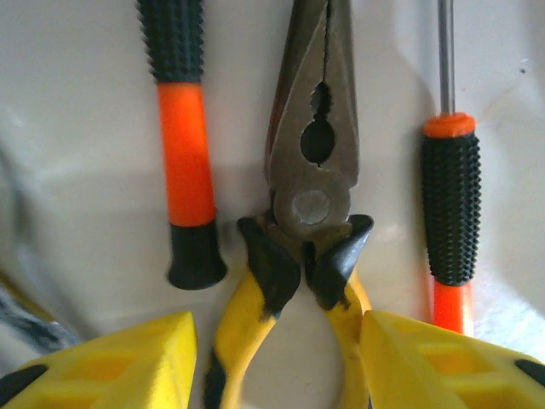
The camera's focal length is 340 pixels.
So how far away from us is the surface at (121, 259) in this picture (inches)? Reply in plain English.

From the viewpoint of this photo, the surface at (121, 259) is 3.7 inches away.

Of the two, the surface at (298, 70) and the surface at (490, 204), which is closest to the camera? Reply in plain English.

For the surface at (298, 70) versus the surface at (490, 204), closer to the camera is the surface at (298, 70).

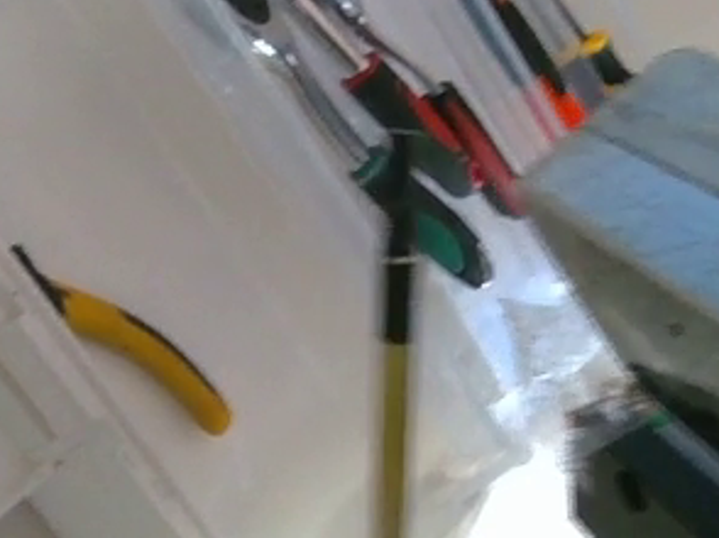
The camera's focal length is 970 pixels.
So how far away from us is the surface at (465, 306) in this picture (inches)? Reply in plain English.

From the viewpoint of this photo, the surface at (465, 306) is 14.1 inches away.

Of the two, the surface at (221, 184) and the surface at (602, 238), which is closest to the camera? Reply in plain English.

For the surface at (221, 184) versus the surface at (602, 238), closer to the camera is the surface at (602, 238).

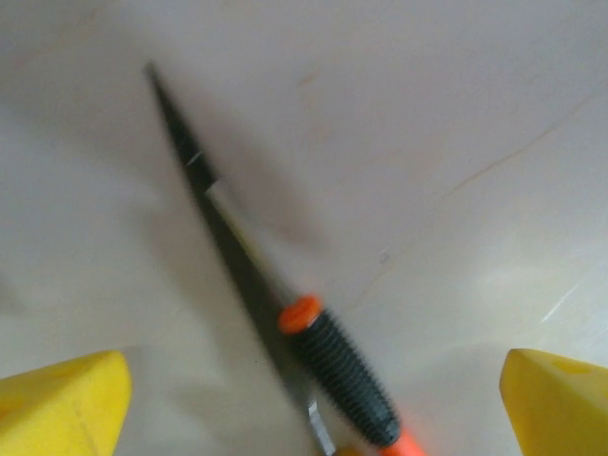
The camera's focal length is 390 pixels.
So how far away from us is the surface at (566, 158) in this picture (inches)? Reply in plain English.

From the viewpoint of this photo, the surface at (566, 158) is 3.6 inches away.

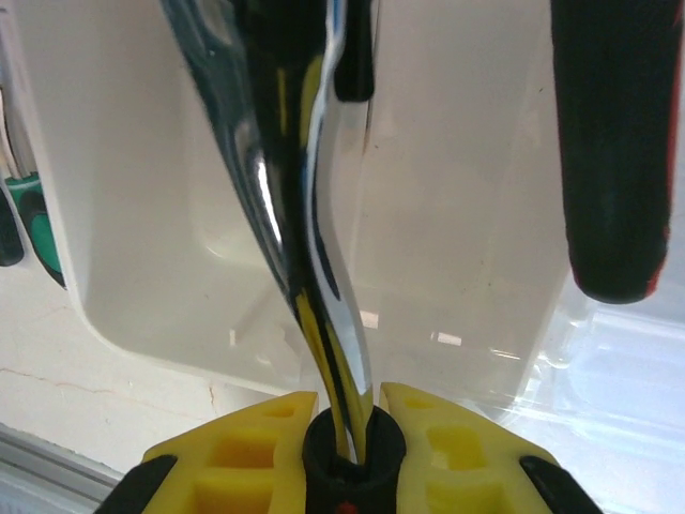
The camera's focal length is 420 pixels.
So how far away from us is the surface at (277, 365) in this picture (inches)? Reply in plain English.

From the viewpoint of this photo, the surface at (277, 365) is 5.8 inches away.

